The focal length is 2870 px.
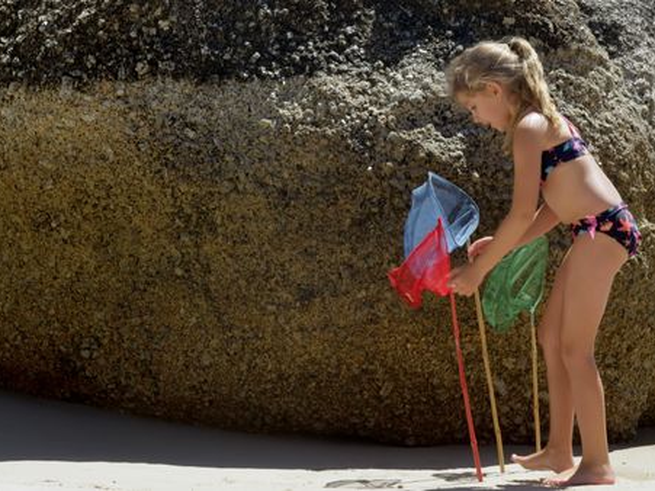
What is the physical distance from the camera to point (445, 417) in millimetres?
9317

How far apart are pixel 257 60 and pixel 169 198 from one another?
0.52m

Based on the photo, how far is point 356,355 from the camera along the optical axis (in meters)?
9.17

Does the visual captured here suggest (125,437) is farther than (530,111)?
Yes

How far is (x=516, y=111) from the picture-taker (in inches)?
310

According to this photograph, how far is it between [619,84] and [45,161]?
1.90 metres

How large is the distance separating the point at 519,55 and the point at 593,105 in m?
1.34

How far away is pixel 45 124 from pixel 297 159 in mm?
932

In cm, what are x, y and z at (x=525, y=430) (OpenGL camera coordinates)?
(64, -60, -931)

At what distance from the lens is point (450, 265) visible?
8.99 meters

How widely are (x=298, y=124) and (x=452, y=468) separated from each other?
118 centimetres

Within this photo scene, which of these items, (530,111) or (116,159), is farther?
(116,159)

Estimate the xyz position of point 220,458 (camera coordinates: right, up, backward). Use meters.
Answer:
(-0.34, -0.66, -8.98)

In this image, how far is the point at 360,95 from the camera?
905 centimetres

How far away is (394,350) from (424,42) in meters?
1.00

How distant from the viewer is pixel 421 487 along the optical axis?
26.3 ft

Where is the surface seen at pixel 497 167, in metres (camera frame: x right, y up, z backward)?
(0.53, 0.24, -8.95)

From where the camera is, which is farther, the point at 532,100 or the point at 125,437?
the point at 125,437

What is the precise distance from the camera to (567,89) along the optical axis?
920cm

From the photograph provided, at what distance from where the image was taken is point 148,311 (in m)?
9.42

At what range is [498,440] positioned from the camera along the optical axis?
27.2 ft
